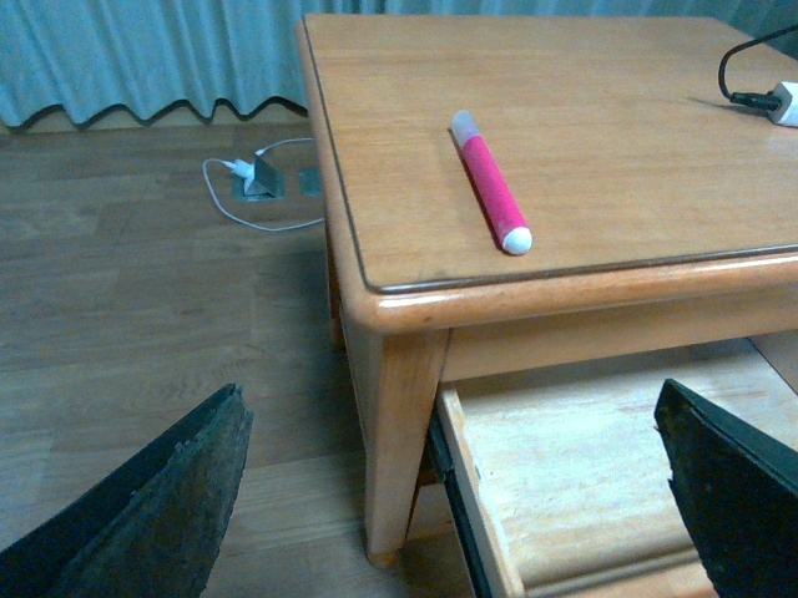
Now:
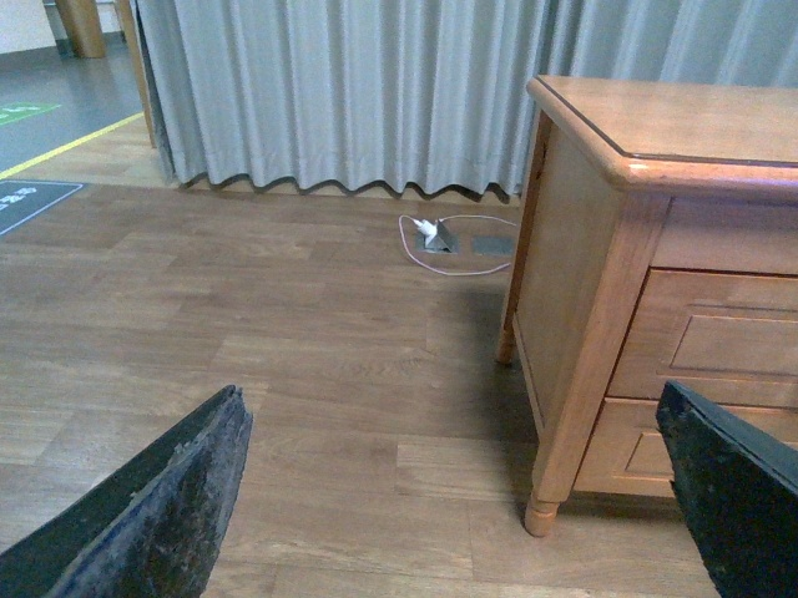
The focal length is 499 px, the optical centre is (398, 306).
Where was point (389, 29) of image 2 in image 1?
out of view
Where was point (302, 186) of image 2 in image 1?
[75, 119]
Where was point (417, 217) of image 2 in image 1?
[230, 153]
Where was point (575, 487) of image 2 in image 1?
[408, 537]
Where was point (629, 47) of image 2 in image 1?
out of view
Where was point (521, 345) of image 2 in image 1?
[349, 347]
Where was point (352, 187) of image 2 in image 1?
[144, 115]
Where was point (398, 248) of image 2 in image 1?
[211, 201]
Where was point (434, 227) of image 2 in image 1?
[251, 166]
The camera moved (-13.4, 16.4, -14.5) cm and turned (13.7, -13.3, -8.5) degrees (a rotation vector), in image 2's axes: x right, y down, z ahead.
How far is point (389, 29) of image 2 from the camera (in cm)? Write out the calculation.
In image 1: out of view, so can't triangulate
Depth ≈ 139.1 cm
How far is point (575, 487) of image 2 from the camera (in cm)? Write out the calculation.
In image 1: (408, 537)
Lens distortion: small
Corrected for the turn = (408, 537) rotated by (-13.7, 13.3, 8.5) degrees = (486, 721)
Disparity in y = 721 - 487 = 234 px
Pixels from centre = 721 - 306 = 415 px
Depth = (focal length * move down - pixels from centre * move ahead) / disparity = (499 * 16.4 - 415 * (-14.5)) / 234 = (8183.6 - (-6017.5)) / 234 = 14201.1 / 234 = 60.7 cm
